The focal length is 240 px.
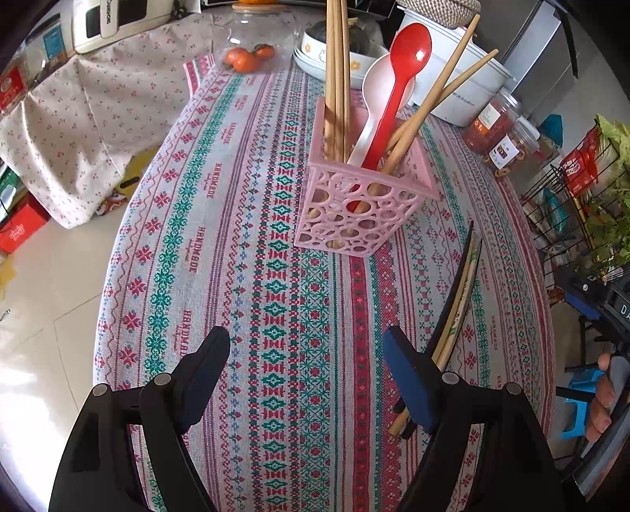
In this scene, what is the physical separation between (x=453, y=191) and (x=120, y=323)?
40.8 cm

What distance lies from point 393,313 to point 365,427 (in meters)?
0.10

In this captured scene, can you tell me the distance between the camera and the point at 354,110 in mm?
145

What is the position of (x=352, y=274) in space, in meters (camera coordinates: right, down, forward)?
(0.039, 0.008, 0.206)

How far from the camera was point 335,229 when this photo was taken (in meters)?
0.18

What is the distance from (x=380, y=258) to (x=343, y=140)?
112 millimetres

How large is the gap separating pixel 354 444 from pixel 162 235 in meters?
0.24

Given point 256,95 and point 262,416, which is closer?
point 262,416

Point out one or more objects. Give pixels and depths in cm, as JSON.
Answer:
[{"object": "white spoon", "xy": [374, 102], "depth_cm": 13.6}, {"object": "red spoon", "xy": [398, 87], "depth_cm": 12.0}, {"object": "pink perforated utensil basket", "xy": [362, 197], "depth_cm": 13.8}]

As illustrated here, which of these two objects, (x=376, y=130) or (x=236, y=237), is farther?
(x=236, y=237)

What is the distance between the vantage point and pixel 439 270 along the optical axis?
226mm

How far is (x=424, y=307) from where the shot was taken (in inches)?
8.16

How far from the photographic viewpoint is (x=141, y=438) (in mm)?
118

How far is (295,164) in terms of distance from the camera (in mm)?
235

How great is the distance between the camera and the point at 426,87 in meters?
0.30

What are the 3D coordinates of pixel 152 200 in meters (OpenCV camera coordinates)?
(-0.150, -0.063, 0.193)

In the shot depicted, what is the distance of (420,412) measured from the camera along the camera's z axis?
2.54 inches

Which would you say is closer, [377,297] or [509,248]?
[377,297]
